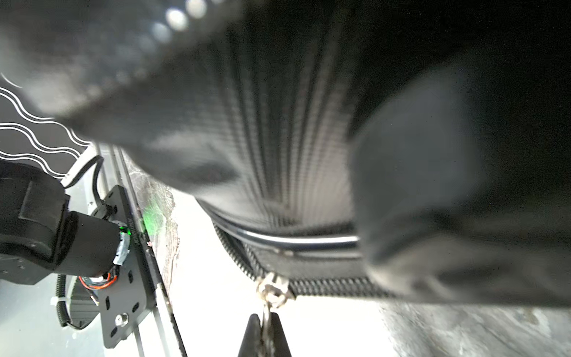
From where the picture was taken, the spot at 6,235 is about 0.175 m away.
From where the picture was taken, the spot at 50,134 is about 0.466 m away.
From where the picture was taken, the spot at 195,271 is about 0.234 m away.
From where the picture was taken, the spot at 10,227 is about 0.179 m away.
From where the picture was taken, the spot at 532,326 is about 0.127 m away.
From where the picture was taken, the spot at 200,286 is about 0.225 m away.
